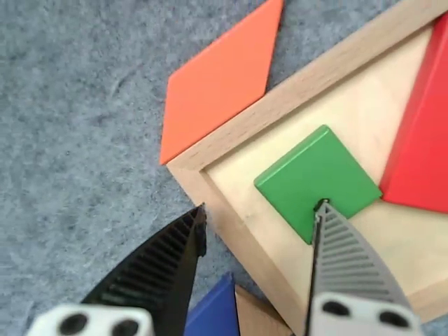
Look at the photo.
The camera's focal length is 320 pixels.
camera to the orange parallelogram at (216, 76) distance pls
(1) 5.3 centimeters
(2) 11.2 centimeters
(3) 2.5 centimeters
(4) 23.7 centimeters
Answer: 2
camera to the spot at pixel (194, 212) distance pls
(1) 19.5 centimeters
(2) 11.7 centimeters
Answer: 2
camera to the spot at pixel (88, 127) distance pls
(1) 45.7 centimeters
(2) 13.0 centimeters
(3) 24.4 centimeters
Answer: 2
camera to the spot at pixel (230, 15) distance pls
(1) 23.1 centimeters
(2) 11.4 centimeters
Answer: 2
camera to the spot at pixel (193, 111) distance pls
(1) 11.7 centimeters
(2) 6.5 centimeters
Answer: 1
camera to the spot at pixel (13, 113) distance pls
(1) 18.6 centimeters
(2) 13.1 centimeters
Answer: 2
